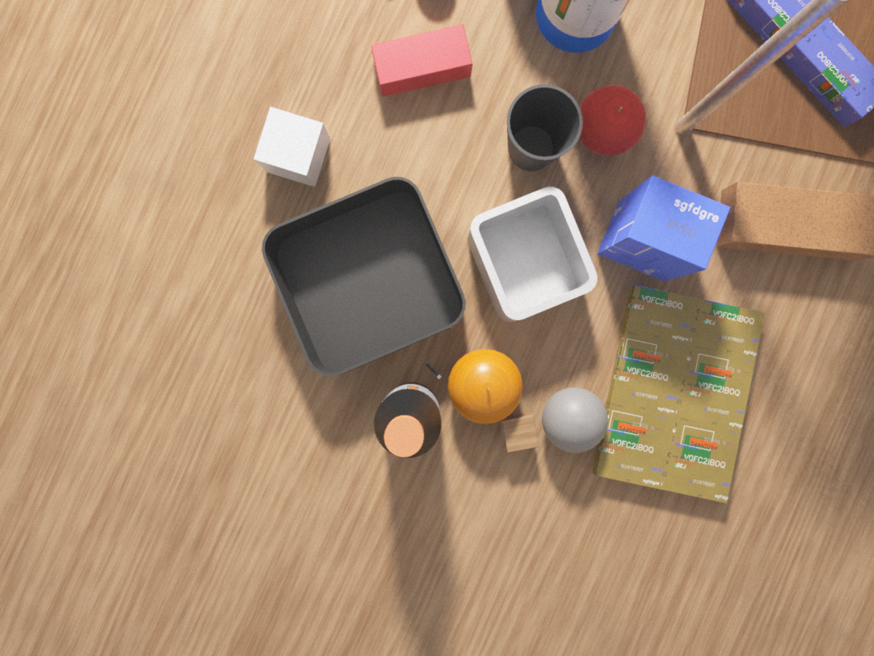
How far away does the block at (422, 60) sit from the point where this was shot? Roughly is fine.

766 mm

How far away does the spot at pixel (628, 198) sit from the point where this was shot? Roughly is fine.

748 mm

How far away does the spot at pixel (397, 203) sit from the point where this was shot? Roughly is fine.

798 mm

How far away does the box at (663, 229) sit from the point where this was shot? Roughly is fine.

678 mm

